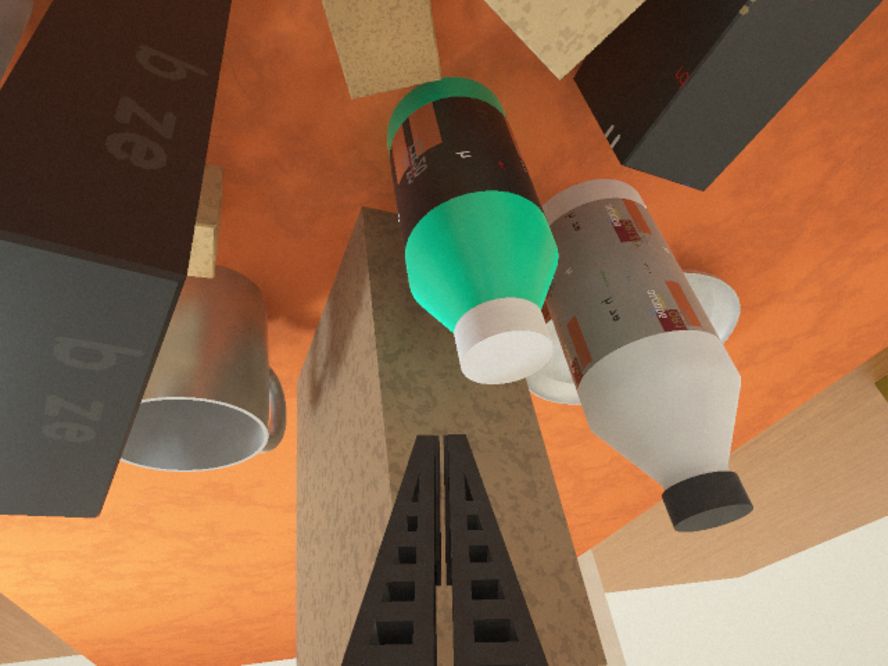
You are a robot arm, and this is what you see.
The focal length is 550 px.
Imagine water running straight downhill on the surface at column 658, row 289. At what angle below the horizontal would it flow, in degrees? 90
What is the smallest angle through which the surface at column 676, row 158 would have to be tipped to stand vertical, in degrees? 90
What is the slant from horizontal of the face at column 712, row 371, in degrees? 59
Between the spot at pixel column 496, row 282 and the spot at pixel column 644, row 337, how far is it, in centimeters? 8.5
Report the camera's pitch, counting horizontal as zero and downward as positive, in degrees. 36
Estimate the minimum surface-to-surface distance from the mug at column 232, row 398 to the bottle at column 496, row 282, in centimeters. 10.2
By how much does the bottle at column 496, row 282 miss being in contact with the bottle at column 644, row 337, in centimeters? 4.2
